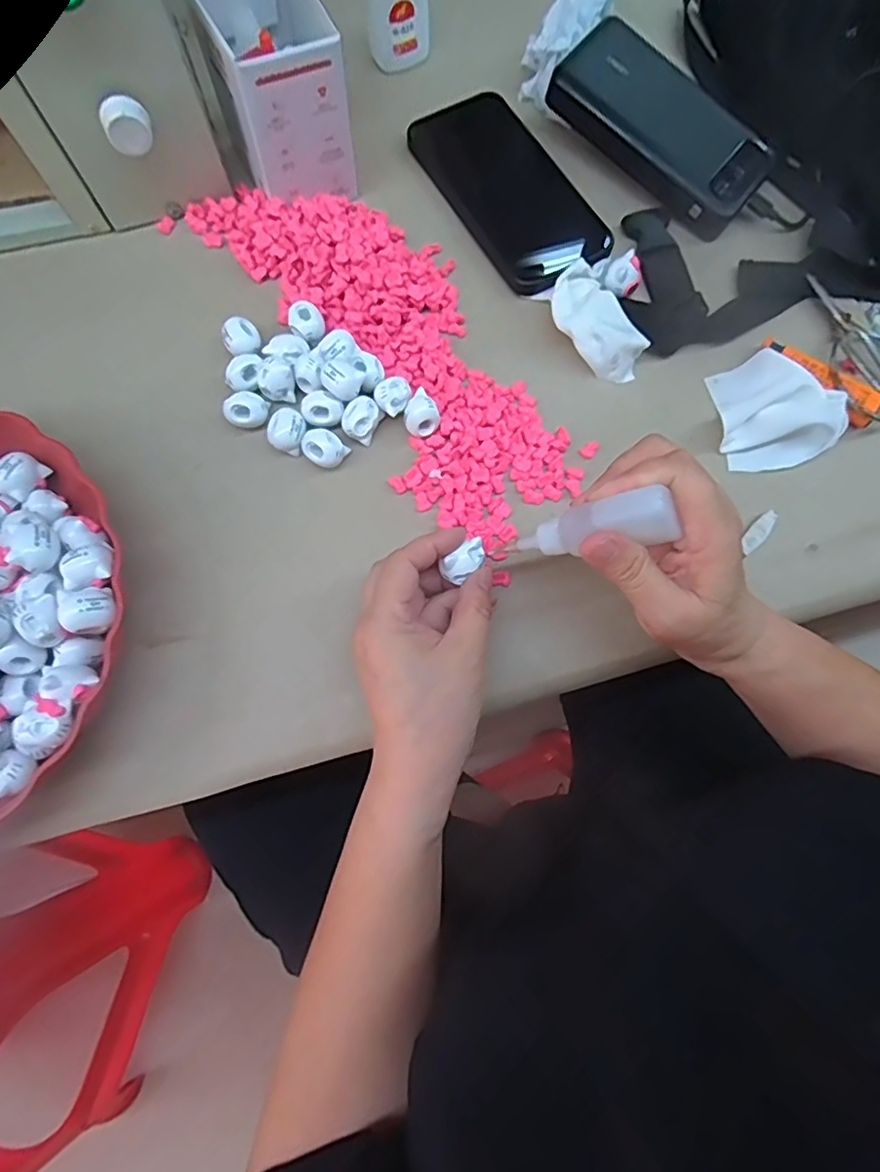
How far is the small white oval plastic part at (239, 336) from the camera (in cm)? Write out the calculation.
Edge pixels: (221, 336), (260, 336)
Physical size ~ 2.5 cm
Size in pixels = 260 - 221 = 39 px
Focal length ~ 580 px
Depth = focal length * physical size / size in pixels = 580 * 2.5 / 39 = 37.2 cm
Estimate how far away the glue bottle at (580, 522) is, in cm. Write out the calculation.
Edge pixels: (508, 548), (679, 518)
Physical size ~ 8.1 cm
Size in pixels = sqrt((679 - 508)**2 + (548 - 518)**2) = 174 px
Depth = focal length * physical size / size in pixels = 580 * 8.1 / 174 = 27.0 cm
